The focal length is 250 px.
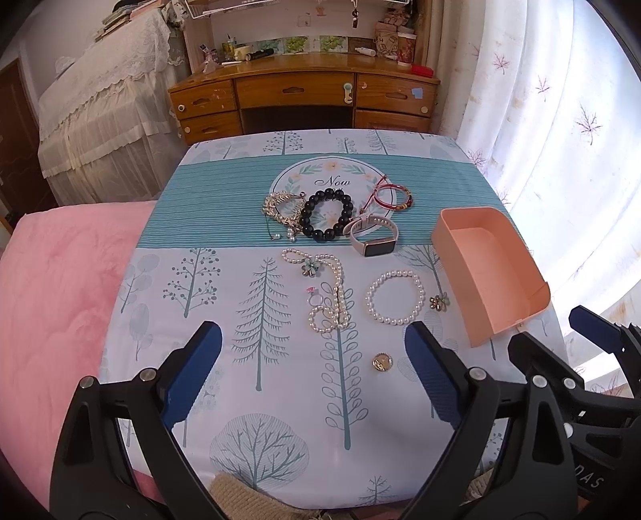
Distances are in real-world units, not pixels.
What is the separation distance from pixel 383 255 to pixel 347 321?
10.4 cm

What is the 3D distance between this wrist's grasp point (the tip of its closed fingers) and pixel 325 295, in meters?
0.156

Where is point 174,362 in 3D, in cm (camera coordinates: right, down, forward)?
(-5.3, 4.2, 7.5)

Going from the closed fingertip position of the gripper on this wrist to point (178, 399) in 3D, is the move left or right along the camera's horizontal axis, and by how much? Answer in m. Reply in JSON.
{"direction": "left", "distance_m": 0.047}

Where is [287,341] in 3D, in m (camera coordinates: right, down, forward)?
(-0.028, 0.098, 0.252)

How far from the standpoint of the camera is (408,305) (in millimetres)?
270

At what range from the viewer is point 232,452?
176 mm

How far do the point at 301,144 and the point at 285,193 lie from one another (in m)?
0.178

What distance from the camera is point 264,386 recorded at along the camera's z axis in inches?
8.74

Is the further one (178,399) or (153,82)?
(153,82)

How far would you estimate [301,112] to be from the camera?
3.090 ft

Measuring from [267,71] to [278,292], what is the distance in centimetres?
94.3

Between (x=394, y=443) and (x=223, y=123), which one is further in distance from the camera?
(x=223, y=123)

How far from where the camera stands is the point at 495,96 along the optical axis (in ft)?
1.512

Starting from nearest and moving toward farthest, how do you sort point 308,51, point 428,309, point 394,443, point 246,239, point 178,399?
1. point 178,399
2. point 394,443
3. point 428,309
4. point 246,239
5. point 308,51

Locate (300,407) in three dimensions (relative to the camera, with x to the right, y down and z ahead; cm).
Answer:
(-1.4, 15.6, 20.9)

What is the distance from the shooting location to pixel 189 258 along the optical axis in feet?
1.059

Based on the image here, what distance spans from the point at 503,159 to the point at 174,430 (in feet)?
2.734

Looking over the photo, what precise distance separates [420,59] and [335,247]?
1.194 m

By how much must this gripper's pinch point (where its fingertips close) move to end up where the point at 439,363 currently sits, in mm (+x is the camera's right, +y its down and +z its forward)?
(48, 8, -53)

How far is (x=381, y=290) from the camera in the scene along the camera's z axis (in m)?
0.284

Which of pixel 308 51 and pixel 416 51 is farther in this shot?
pixel 308 51

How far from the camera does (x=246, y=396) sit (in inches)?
8.48

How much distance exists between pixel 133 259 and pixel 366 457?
42.5 cm

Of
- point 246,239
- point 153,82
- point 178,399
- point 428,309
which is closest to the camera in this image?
point 178,399

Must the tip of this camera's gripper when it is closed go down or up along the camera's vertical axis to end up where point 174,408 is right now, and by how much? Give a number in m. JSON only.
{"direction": "down", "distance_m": 0.019}

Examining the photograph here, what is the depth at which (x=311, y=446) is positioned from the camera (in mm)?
183
